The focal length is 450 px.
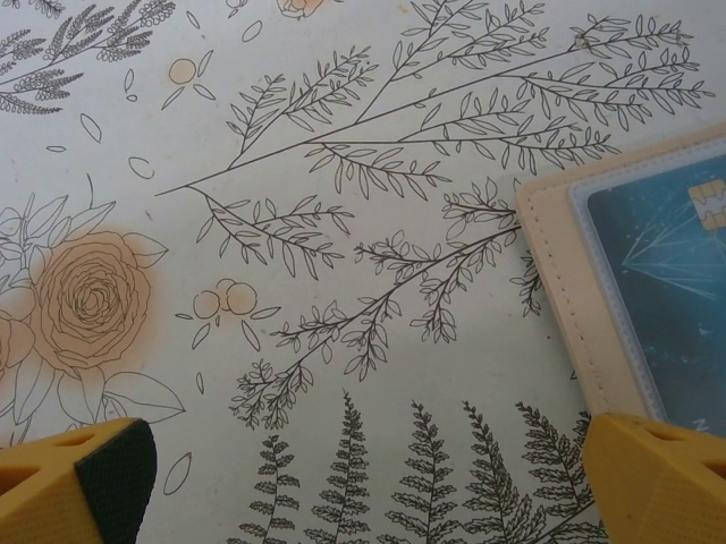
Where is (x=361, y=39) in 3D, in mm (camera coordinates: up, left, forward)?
(71, -1, 135)

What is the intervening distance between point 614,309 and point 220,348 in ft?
0.333

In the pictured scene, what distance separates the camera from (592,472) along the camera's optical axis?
0.298ft

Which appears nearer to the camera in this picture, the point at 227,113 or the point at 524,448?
the point at 524,448

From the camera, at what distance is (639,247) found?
104mm

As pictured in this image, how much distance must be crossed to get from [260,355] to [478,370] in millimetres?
58

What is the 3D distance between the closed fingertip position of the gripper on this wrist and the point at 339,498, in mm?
30

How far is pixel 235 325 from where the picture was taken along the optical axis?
0.410 feet

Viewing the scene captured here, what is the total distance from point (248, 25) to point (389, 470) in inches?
5.48

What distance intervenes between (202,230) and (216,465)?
0.066m

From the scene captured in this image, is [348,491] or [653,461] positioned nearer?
[653,461]

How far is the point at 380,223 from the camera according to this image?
0.406 feet

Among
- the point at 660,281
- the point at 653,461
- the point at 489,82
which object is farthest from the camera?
the point at 489,82

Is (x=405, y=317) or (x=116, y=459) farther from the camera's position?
(x=405, y=317)

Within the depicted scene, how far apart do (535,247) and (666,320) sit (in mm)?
33

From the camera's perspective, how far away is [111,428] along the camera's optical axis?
85mm

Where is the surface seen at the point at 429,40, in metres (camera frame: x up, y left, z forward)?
(0.069, -0.021, 0.131)

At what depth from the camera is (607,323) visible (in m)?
0.107

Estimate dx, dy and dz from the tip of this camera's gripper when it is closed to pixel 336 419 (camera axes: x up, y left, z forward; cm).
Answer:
(-0.4, 0.8, 2.3)

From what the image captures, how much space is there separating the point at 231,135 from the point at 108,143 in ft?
0.139

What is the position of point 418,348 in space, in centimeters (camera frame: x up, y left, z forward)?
(-2.0, -1.6, 11.6)

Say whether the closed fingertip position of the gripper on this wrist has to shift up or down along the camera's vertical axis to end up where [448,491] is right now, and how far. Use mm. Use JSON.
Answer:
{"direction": "down", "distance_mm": 19}

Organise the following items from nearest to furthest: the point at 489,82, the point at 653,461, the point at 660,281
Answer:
1. the point at 653,461
2. the point at 660,281
3. the point at 489,82

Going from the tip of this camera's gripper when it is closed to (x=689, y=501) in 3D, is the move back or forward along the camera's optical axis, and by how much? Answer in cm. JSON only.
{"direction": "back", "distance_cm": 2.9}

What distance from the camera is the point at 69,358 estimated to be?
131mm

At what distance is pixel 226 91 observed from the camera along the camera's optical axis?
139mm

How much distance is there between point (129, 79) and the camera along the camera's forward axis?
14.5 centimetres
